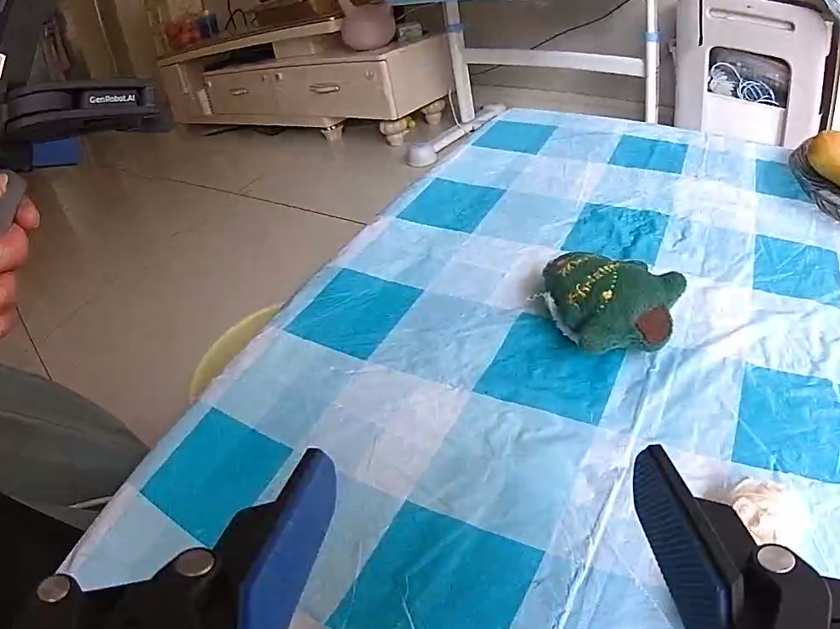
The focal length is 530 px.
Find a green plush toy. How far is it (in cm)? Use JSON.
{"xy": [609, 300], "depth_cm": 21.8}
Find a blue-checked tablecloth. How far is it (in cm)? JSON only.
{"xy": [553, 368], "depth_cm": 22.5}
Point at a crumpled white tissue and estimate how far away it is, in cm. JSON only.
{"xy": [762, 504], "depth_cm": 14.7}
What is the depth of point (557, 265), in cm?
24.5
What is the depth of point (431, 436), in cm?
20.4
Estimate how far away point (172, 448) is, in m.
0.206
